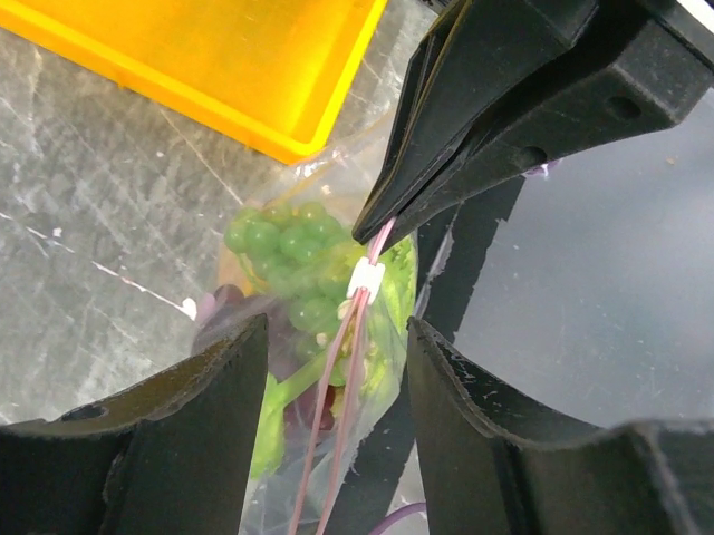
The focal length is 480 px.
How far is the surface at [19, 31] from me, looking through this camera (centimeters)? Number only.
41.6

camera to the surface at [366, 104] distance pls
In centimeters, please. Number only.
53.0

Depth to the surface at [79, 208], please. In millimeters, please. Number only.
416

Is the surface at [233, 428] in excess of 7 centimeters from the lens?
Yes.

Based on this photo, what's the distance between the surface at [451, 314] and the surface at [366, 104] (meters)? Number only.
0.247

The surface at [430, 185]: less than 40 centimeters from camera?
Yes.

